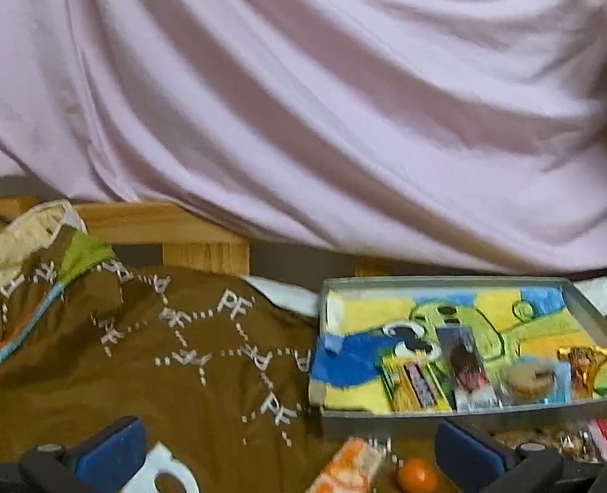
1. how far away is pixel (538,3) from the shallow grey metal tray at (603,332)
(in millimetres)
About 515 mm apart.
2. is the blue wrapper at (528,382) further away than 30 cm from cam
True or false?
true
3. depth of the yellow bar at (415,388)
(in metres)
I'd say 0.418 m.
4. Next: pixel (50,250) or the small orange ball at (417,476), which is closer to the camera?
Going with the small orange ball at (417,476).
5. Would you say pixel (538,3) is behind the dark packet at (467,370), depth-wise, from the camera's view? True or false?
true
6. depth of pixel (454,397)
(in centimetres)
40.2 cm or so.
